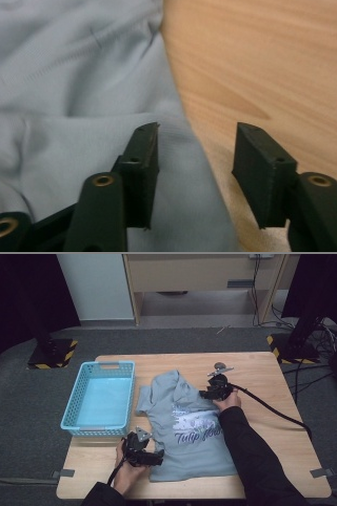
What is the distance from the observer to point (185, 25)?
0.171m

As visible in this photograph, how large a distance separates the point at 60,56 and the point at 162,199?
0.131 m

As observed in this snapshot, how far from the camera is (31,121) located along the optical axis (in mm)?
146

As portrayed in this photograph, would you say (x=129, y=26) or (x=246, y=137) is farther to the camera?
(x=129, y=26)

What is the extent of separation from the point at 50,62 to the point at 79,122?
0.209 feet

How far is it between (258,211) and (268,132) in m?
0.057

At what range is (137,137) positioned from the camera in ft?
0.289

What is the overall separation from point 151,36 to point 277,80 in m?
0.092

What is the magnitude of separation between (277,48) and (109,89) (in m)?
0.112

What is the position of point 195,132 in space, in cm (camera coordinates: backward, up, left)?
(-12.2, -0.3, -1.4)

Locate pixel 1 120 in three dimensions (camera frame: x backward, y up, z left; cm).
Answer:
(-15.1, 0.3, 10.5)

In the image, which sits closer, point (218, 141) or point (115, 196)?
point (115, 196)

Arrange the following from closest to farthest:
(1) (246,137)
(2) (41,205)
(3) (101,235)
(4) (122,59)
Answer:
(3) (101,235), (1) (246,137), (2) (41,205), (4) (122,59)

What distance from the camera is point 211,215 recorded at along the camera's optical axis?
91 millimetres

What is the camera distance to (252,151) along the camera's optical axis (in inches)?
3.29

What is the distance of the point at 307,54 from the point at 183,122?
93mm

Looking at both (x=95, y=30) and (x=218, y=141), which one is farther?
(x=95, y=30)

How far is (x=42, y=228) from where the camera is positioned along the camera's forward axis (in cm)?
6.1

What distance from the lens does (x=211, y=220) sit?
90 millimetres

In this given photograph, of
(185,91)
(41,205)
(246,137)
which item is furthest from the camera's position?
(185,91)

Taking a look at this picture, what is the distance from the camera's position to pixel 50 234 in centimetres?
6.3

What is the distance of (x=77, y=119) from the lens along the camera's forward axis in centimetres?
13.9

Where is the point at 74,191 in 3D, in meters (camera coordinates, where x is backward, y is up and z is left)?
(-0.109, -0.030, 0.043)
